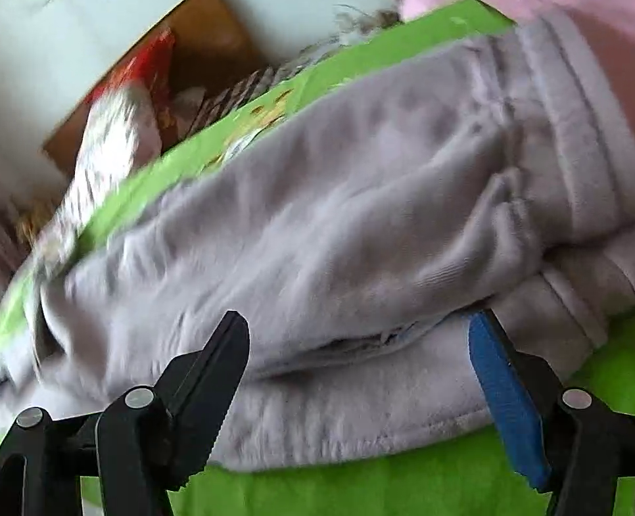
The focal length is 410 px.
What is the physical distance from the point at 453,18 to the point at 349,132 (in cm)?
29.0

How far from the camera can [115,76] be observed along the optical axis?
157.3 cm

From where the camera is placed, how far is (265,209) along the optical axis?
0.855 ft

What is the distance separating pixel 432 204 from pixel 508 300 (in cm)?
4.8

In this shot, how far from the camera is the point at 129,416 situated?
0.07 metres

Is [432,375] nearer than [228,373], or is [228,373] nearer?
[228,373]

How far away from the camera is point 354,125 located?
23.7cm

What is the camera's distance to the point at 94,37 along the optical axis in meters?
1.56

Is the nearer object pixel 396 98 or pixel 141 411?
pixel 141 411

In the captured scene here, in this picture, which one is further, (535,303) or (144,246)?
(144,246)

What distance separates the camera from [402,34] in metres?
0.44

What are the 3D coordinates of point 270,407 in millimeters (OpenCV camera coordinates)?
(-22, 66, 172)

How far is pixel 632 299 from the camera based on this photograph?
0.375 ft

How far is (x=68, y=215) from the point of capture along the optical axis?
63.67 inches

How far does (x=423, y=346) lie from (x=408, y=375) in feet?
0.04

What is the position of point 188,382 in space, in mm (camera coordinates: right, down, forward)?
(-28, 27, 83)

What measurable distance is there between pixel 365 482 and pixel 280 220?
0.16 meters

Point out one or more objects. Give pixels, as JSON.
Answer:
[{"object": "ribbed waistband", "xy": [587, 123]}, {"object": "pants", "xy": [346, 228]}]
